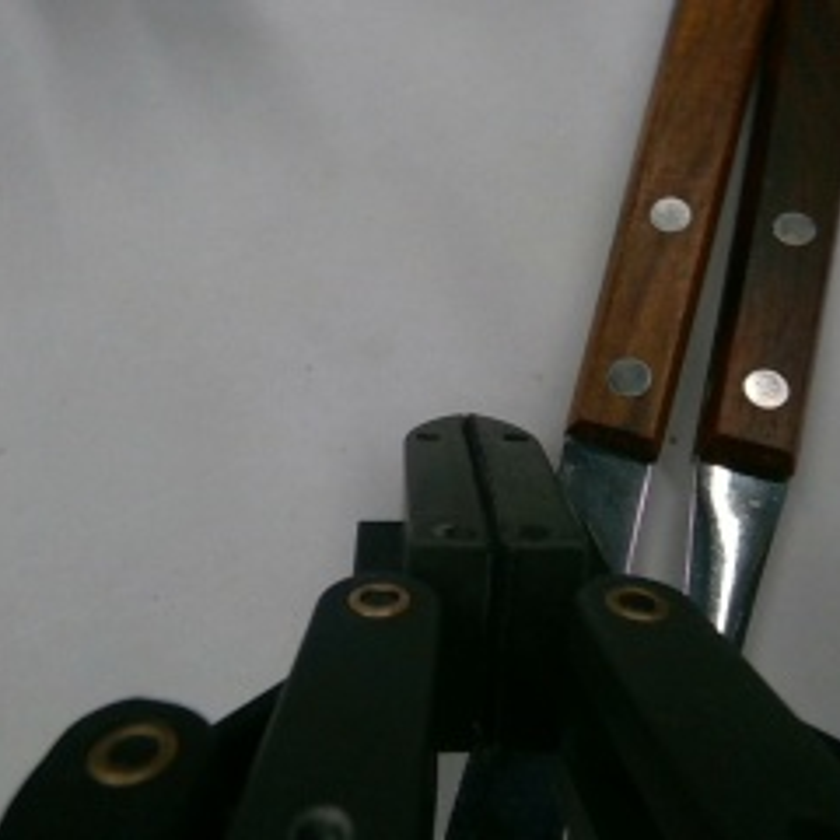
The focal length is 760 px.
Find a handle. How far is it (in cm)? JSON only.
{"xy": [782, 320], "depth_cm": 10.8}
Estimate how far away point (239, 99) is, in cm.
14.6
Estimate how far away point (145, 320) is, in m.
0.131
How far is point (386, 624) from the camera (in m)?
0.062
